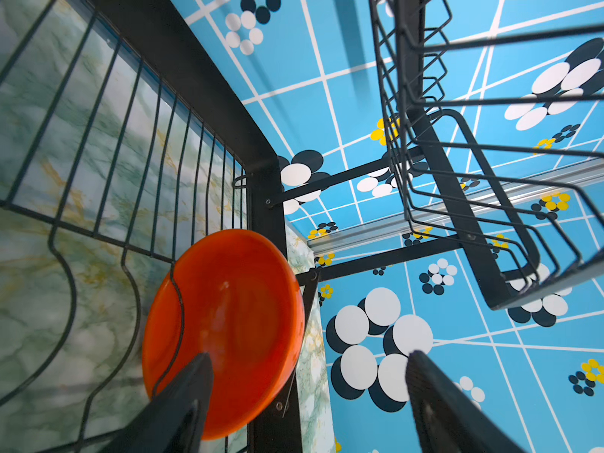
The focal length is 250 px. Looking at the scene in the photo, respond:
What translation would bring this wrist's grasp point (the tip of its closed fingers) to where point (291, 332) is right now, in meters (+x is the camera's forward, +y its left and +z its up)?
(0.044, 0.006, -0.005)

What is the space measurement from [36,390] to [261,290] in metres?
0.120

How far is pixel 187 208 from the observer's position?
0.830 feet

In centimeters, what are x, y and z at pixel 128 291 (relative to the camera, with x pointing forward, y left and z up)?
(17.7, 12.1, -4.2)

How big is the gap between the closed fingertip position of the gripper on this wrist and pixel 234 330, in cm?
10.7

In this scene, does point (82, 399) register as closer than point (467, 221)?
Yes

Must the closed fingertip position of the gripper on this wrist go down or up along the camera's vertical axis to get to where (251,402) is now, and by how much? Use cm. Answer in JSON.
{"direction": "down", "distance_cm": 4.0}

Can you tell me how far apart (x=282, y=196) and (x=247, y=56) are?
0.150m

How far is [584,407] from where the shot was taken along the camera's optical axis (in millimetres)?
391

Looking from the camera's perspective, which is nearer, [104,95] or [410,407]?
[104,95]

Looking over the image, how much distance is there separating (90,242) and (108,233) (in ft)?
0.045

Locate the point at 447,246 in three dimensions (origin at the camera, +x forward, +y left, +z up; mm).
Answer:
(212, -121, -15)

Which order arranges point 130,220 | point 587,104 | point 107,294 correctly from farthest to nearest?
point 587,104
point 130,220
point 107,294

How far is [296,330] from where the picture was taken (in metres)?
0.141

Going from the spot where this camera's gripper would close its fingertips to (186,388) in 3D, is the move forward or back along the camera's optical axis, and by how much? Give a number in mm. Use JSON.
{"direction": "back", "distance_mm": 17}

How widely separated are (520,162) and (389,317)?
377 millimetres

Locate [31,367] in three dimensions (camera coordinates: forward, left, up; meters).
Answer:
(0.123, 0.130, -0.063)

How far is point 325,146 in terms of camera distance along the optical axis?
1.312ft

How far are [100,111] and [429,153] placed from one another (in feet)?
0.919

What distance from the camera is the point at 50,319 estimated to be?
133 mm

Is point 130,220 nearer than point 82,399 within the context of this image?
No

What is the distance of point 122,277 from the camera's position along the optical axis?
17.6 centimetres

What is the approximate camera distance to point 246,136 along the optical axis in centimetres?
29.5

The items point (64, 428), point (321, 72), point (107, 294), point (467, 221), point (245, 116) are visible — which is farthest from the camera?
point (321, 72)

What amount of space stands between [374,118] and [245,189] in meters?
0.209

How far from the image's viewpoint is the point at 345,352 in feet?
1.787

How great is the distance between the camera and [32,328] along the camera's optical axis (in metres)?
0.126
